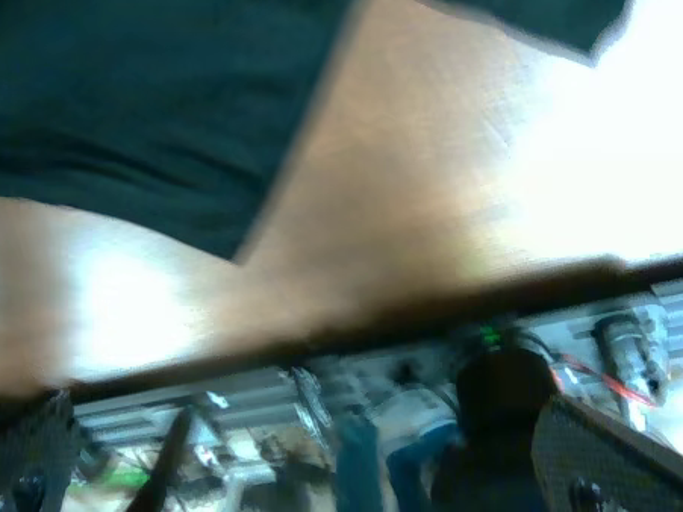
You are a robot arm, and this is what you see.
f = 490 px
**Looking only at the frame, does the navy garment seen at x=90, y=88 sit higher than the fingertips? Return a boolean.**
true

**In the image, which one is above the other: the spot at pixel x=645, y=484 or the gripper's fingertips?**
the gripper's fingertips

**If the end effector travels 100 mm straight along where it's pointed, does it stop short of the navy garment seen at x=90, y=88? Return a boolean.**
true

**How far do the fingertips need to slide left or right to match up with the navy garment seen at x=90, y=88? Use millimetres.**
left by 131 mm

